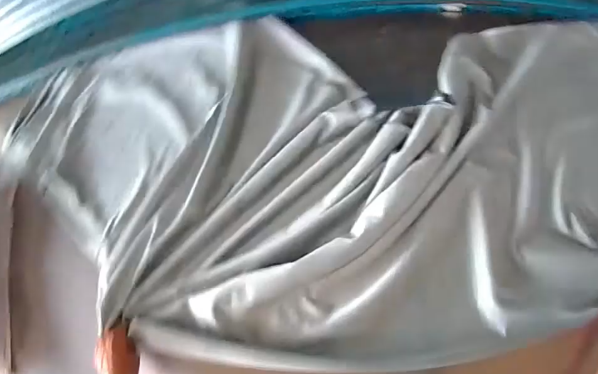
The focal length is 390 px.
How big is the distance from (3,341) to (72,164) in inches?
18.61

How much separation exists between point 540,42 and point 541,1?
0.128m

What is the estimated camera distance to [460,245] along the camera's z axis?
514 mm

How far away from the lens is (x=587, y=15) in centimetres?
63.0

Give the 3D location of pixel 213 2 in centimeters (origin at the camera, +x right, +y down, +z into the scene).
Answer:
(-20.6, -42.5, 80.9)

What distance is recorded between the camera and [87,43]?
930 mm

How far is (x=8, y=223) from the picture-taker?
761 millimetres

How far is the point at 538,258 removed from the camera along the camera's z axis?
478 millimetres

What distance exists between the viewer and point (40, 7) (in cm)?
88.6

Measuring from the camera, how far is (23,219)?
0.750m

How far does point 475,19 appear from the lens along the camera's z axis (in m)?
0.683

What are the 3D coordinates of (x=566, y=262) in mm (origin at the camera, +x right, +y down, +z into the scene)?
(391, 108, 463)

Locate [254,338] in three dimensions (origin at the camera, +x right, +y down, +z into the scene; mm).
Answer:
(-69, 218, 528)

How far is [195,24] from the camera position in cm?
82.8
